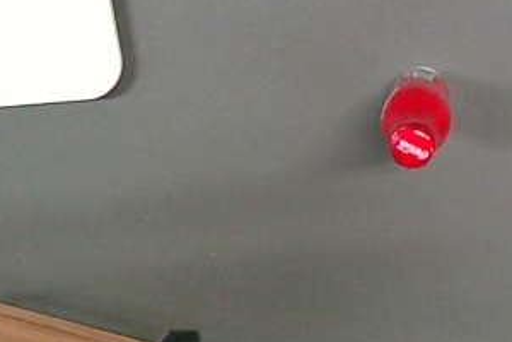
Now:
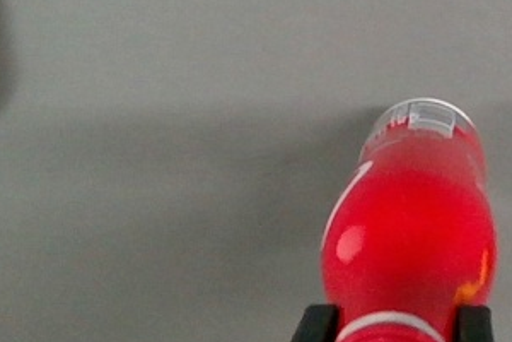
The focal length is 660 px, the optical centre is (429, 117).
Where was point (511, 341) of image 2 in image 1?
[455, 209]
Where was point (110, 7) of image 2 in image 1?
[194, 18]
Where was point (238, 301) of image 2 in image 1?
[282, 197]
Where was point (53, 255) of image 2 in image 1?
[166, 176]
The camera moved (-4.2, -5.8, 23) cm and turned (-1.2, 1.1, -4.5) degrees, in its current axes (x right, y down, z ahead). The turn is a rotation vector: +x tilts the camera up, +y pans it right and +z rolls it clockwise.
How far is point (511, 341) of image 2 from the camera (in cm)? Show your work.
Same point in image 1: (455, 209)
Lens distortion: small
Corrected for the turn = (455, 209) rotated by (1.2, -1.1, 4.5) degrees = (436, 196)
Parallax in y = 196 - 341 = -145 px
Pixels from centre = 196 - 117 = 79 px
Depth = (focal length * move down - pixels from centre * move ahead) / parallax = (660 * (-5.8) - 79 * 23) / (-145) = (-3828 - 1817) / (-145) = -5645 / (-145) = 38.9 cm
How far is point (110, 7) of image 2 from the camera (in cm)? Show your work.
Same point in image 1: (194, 18)
Lens distortion: small
Corrected for the turn = (194, 18) rotated by (1.2, -1.1, 4.5) degrees = (188, -16)
Parallax in x = 188 - 110 = 78 px
Pixels from centre = 188 - 429 = -241 px
Depth = (focal length * move right - pixels from centre * move ahead) / parallax = (660 * (-4.2) - (-241) * 23) / 78 = (-2772 - (-5543)) / 78 = 2771 / 78 = 35.5 cm
